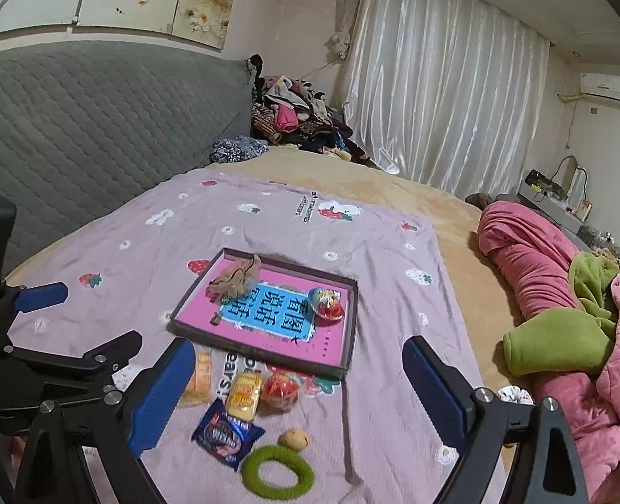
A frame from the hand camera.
Q1. Would you say the beige scrunchie at (237, 280) is behind the yellow snack packet at (245, 397), depth-wise, from the camera's view?
1. Yes
2. No
A1. 1. Yes

Q2. Would you say the dark blue biscuit packet at (226, 435) is behind the shiny wrapped egg toy at (325, 302), depth-wise, from the camera's view?
1. No
2. Yes
A2. 1. No

Q3. Would you say the surface at (117, 428) is behind the pink quilt at (531, 251), depth-wise, from the camera's view?
1. Yes
2. No
A3. 2. No

Q4. Would you say the shallow tray at (349, 330) is behind the orange snack packet at (201, 376), depth-wise, from the camera's view?
1. Yes
2. No
A4. 1. Yes

